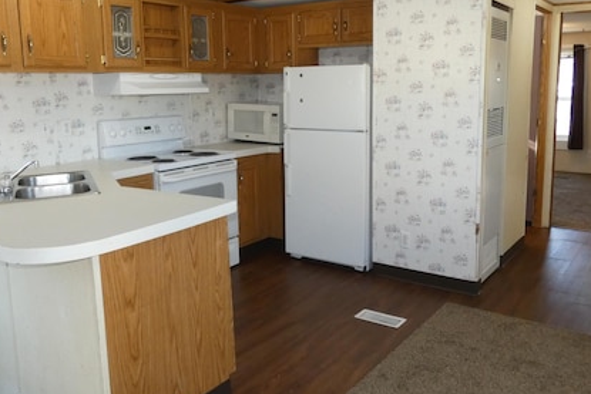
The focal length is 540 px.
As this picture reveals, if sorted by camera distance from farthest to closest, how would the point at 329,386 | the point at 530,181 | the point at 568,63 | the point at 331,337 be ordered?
1. the point at 568,63
2. the point at 530,181
3. the point at 331,337
4. the point at 329,386

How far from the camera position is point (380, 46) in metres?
3.96

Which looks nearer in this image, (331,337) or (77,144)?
(331,337)

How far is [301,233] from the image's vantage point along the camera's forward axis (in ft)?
15.1

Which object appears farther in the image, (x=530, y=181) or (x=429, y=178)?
(x=530, y=181)

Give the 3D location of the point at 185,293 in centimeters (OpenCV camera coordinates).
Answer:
(-47, 41, 237)

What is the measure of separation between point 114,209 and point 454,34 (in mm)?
2531

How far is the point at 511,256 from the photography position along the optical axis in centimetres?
466

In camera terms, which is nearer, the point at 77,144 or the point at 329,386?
the point at 329,386

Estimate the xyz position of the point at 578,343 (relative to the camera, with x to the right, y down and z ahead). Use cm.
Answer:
(162, 83, 311)

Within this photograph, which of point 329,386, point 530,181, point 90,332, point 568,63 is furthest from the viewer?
point 568,63

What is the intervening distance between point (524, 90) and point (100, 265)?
3999mm

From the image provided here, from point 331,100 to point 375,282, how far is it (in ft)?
4.73

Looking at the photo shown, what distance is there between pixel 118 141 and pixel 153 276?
91.4 inches

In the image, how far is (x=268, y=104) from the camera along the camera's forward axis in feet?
16.7

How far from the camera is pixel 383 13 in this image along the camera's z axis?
391cm

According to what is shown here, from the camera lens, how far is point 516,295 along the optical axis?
3.86 m

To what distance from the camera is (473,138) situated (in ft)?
12.0

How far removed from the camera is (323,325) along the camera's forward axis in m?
3.44

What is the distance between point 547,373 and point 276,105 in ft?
9.89

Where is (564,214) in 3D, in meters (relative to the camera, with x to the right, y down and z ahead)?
(3.09, 0.19, 6.17)

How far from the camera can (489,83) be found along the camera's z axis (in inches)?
146

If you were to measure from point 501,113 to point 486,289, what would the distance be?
1349mm
